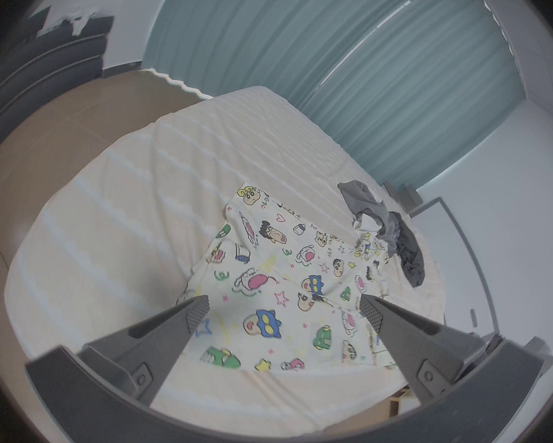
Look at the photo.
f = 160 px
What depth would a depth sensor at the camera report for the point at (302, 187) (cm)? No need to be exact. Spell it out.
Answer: forty-seven centimetres
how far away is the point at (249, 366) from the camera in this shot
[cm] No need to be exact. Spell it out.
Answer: sixteen centimetres
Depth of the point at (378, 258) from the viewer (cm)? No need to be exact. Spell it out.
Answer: forty-nine centimetres
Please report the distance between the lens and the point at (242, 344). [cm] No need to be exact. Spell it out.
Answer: seventeen centimetres
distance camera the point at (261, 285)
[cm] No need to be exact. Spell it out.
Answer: twenty-three centimetres
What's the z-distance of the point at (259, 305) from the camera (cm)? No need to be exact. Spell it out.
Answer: twenty-one centimetres
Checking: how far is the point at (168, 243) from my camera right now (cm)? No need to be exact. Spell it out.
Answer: twenty centimetres
